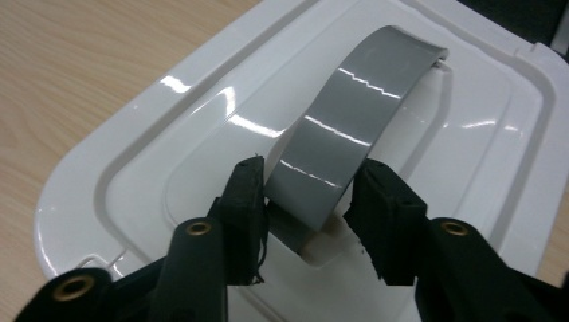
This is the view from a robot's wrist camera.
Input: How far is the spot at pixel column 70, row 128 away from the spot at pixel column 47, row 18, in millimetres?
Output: About 139 mm
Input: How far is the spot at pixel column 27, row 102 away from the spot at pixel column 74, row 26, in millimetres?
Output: About 97 mm
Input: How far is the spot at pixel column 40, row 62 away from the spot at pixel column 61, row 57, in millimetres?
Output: About 18 mm
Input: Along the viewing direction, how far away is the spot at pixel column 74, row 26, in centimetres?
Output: About 30.1 cm
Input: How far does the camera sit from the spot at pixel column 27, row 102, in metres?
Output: About 0.262 m
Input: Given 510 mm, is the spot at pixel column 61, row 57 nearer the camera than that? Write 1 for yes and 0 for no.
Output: 1
